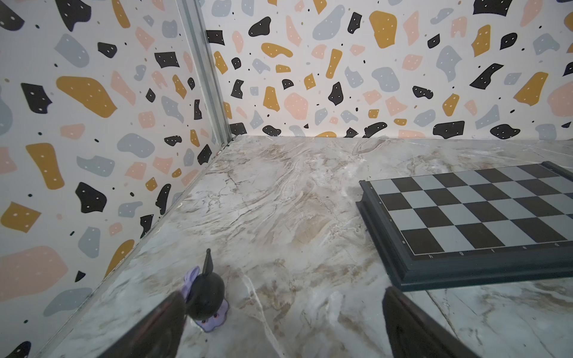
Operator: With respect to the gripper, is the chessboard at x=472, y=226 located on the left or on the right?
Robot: The side of the gripper that the chessboard at x=472, y=226 is on is the right.
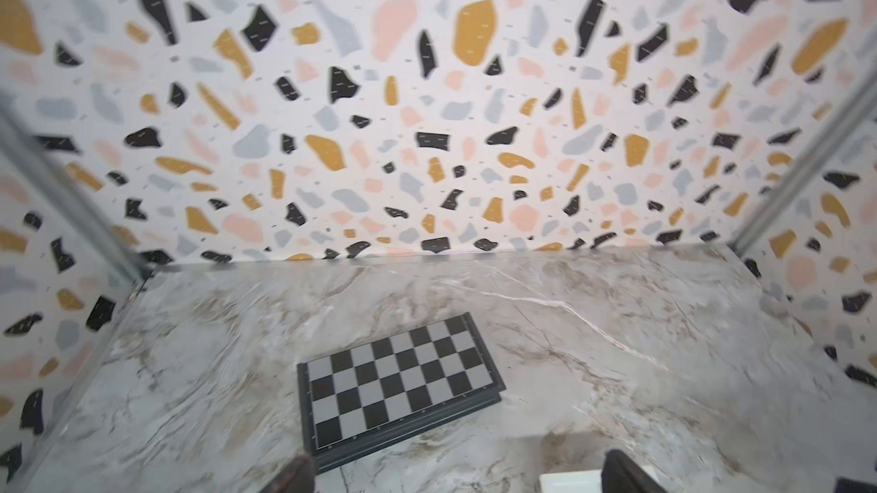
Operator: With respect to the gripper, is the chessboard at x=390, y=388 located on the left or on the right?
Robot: The side of the gripper that the chessboard at x=390, y=388 is on is the left.
